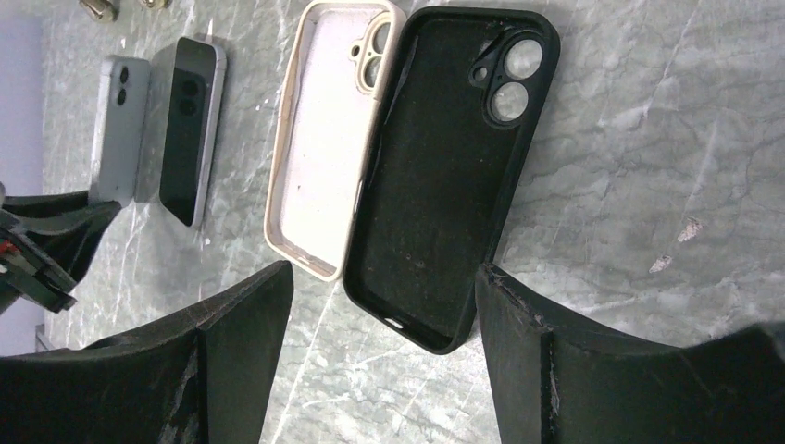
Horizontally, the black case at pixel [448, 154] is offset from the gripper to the right.
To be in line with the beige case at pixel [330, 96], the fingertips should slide 3.4 cm to the left.
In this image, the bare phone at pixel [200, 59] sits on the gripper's left.
